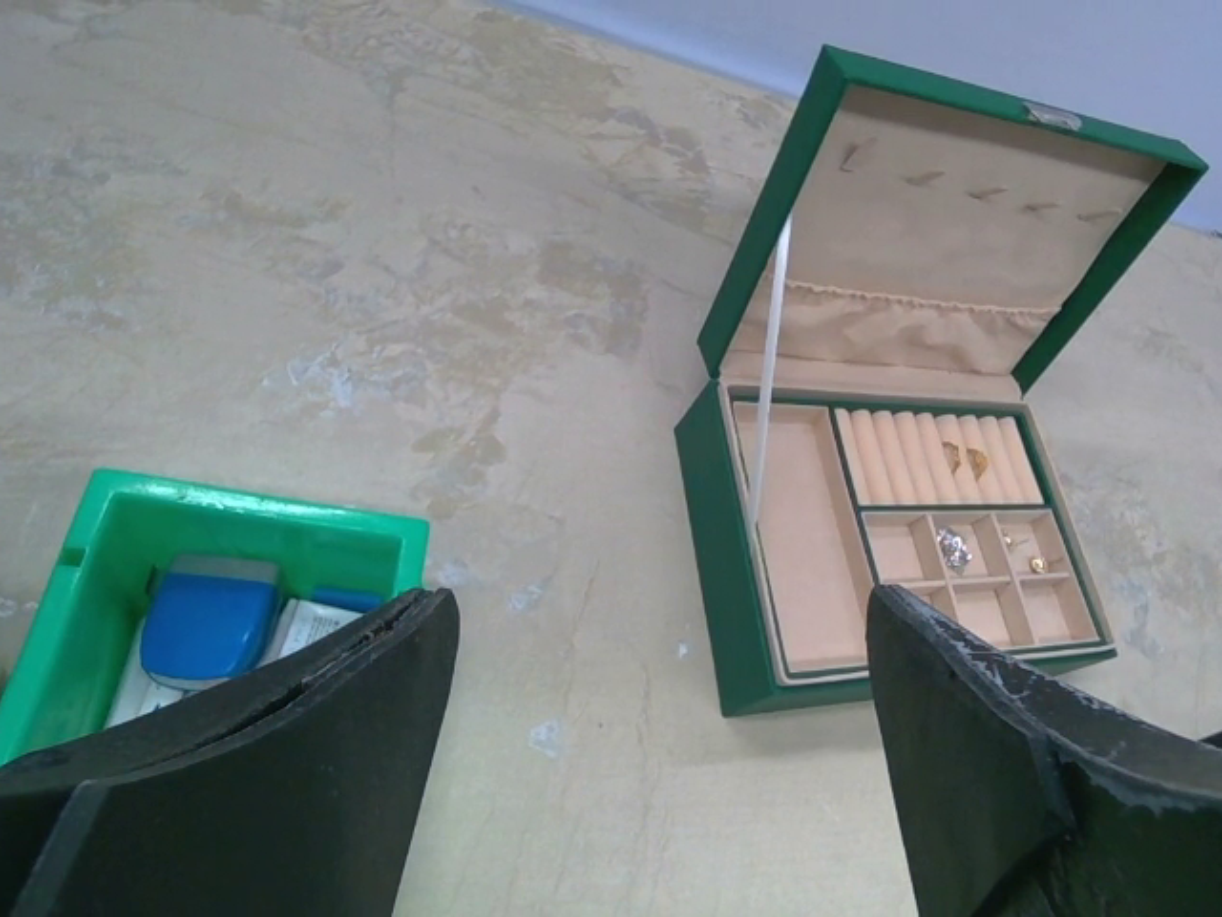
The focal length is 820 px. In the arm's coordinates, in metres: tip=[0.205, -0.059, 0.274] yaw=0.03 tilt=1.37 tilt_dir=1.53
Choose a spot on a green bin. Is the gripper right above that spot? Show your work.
Green bin: at (109, 574)
Where the gripper would land: (463, 801)
Offset right in the picture ≈ -0.145 m
Offset up in the picture ≈ 0.061 m
Picture right, in the arm's axes = (cos(yaw), sin(yaw)) = (cos(0.03), sin(0.03)) = (1.000, 0.030)
Picture up, in the arm's axes = (-sin(yaw), cos(yaw)) = (-0.030, 1.000)
Move = offset right × picture right + offset up × picture up = -0.145 × (1.000, 0.030) + 0.061 × (-0.030, 1.000) = (-0.147, 0.057) m
New position = tip + move = (0.205, -0.059) + (-0.147, 0.057) = (0.058, -0.002) m
Length of the move = √((-0.147)² + 0.057²) = 0.158 m
Lined up (within 0.02 m)? 0.158 ≥ 0.02, so no
